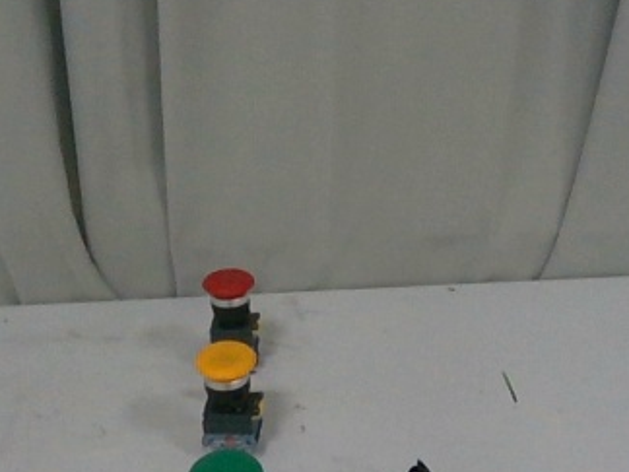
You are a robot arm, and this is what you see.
From where the picture was taken, the spot at x=441, y=364 is about 59.3 centimetres away.
The spot at x=441, y=364 and the spot at x=608, y=286 are 20.7 centimetres apart.
The distance between the camera and the spot at x=397, y=447 comes out to 50.5 centimetres.
The spot at x=608, y=286 is farther from the camera than the spot at x=393, y=375 by 12.0 centimetres.
The distance from the spot at x=72, y=202 to the spot at x=393, y=375 is 29.9 centimetres.
The distance from the camera to the spot at x=127, y=30 is 57.3 centimetres.
Seen from the camera, the spot at x=389, y=245 lies at a depth of 67.8 centimetres.
The real-world distance between the spot at x=397, y=447 and the spot at x=127, y=30 is approximately 35.2 centimetres.
